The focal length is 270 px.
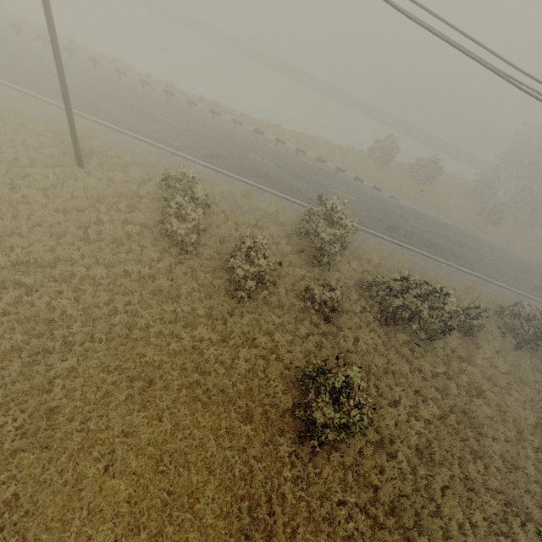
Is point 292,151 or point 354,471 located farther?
point 292,151

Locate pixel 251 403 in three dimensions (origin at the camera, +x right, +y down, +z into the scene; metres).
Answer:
(-0.68, 4.73, 9.66)

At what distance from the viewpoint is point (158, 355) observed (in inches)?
398

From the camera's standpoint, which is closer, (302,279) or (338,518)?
(338,518)

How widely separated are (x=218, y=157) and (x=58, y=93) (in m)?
11.1

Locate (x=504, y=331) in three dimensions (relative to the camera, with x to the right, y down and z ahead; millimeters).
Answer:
(15591, 4046, 18109)

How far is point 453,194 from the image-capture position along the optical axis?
3303 cm

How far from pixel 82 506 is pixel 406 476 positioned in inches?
420

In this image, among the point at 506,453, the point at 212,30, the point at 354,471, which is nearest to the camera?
the point at 354,471

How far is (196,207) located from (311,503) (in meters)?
12.5

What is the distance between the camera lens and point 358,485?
934 cm

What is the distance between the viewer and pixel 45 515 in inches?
267

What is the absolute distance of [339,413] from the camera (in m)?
8.70

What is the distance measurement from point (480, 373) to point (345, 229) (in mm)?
10808

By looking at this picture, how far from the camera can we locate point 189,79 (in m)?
30.2

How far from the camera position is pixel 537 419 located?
45.5 feet

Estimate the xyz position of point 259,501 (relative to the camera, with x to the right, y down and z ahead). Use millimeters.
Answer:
(-353, 7132, 8375)

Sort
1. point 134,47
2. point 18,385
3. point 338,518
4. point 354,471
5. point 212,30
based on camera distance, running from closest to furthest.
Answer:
point 18,385
point 338,518
point 354,471
point 134,47
point 212,30

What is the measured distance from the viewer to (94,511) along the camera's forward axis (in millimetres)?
7102

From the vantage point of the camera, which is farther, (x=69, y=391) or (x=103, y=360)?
(x=103, y=360)
